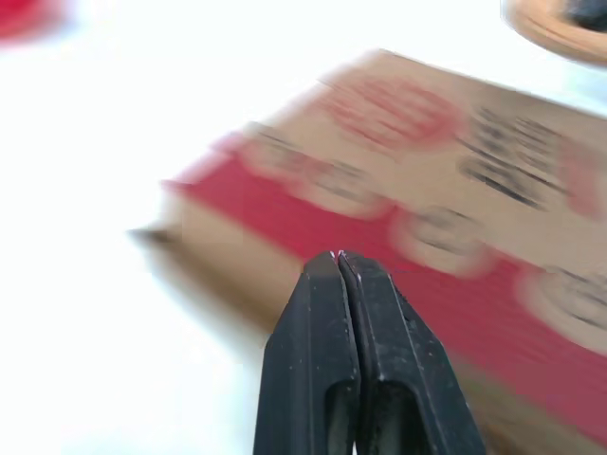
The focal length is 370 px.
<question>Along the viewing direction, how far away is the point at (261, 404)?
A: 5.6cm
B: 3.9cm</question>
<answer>A: 5.6cm</answer>
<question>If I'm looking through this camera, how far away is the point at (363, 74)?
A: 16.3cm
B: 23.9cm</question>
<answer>B: 23.9cm</answer>
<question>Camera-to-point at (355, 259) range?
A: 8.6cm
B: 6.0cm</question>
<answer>A: 8.6cm</answer>
